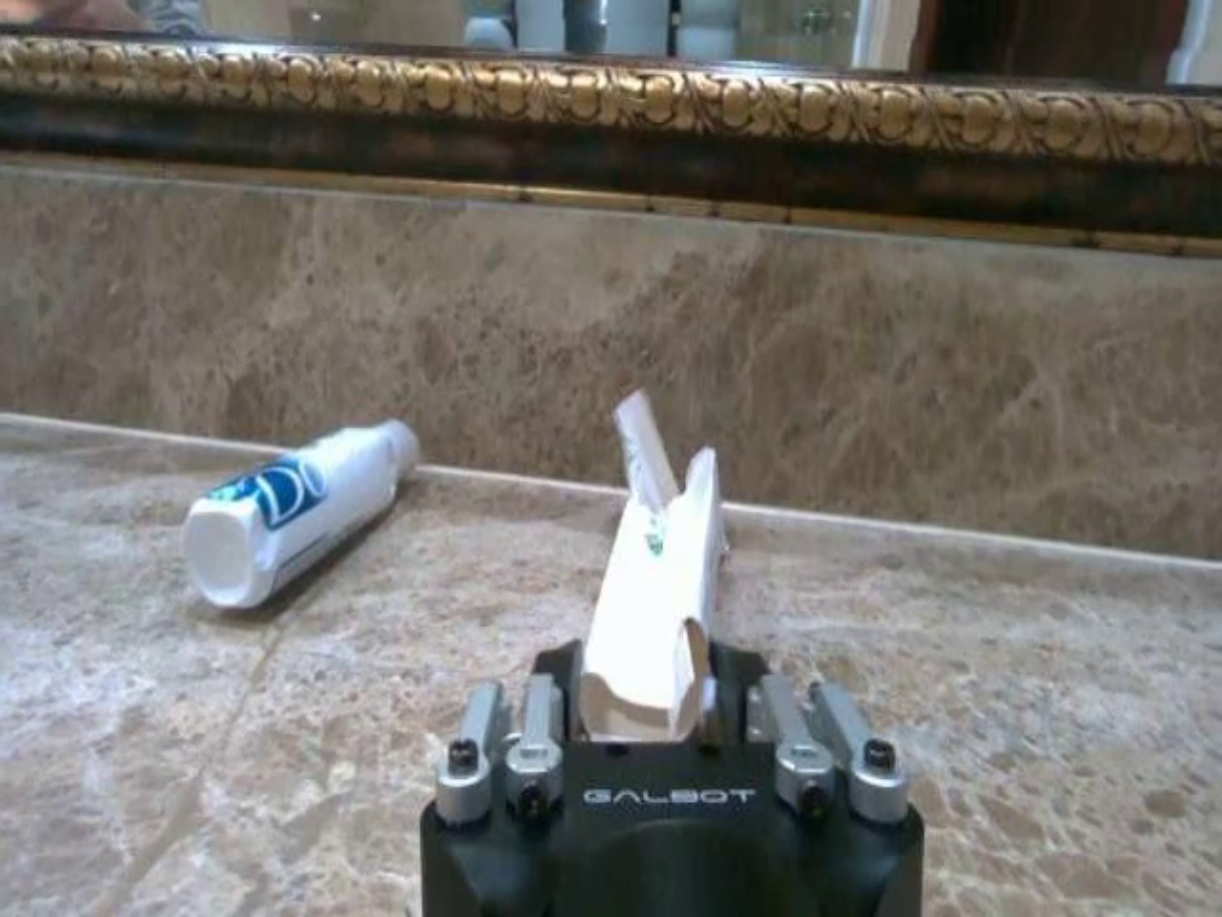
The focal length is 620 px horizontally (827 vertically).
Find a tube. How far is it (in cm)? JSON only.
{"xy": [293, 509], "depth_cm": 25.3}
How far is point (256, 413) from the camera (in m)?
0.393
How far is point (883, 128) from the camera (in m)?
0.305
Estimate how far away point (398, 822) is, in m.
0.175
